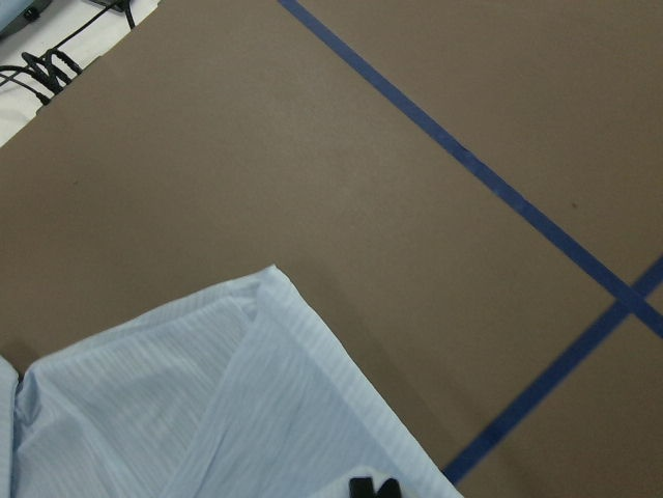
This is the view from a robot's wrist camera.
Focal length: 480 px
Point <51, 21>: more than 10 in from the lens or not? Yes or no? yes
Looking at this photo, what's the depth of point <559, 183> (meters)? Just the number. 0.296
